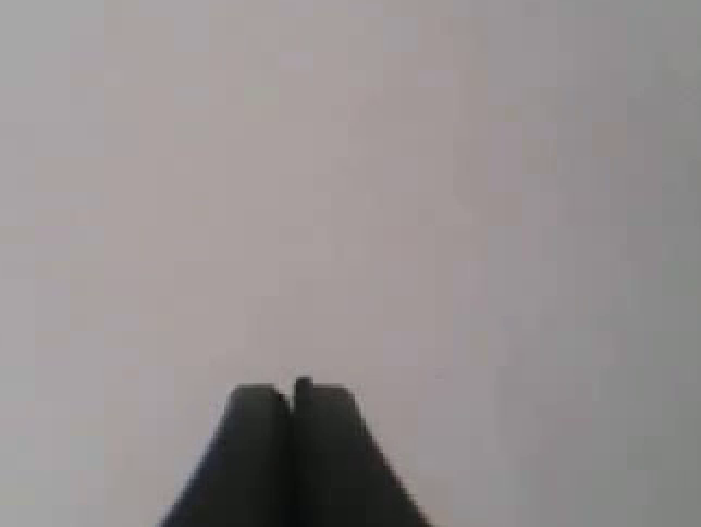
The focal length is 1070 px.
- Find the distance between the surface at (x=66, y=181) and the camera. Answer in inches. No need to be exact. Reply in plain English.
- Relative to the camera, the surface at (x=66, y=181) sits at a depth of 12 inches.
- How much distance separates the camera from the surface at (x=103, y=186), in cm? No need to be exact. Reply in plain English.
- The range from the camera to the surface at (x=103, y=186) is 30 centimeters.
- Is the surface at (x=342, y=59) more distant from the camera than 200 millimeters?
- yes
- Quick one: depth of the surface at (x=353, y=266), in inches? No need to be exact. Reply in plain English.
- The estimated depth of the surface at (x=353, y=266) from the camera is 12 inches.
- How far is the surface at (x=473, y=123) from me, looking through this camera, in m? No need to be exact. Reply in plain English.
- The z-distance from the camera to the surface at (x=473, y=123) is 0.31 meters.
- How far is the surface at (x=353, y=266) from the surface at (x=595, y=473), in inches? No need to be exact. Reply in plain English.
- The 3D distance between the surface at (x=353, y=266) and the surface at (x=595, y=473) comes to 3 inches.
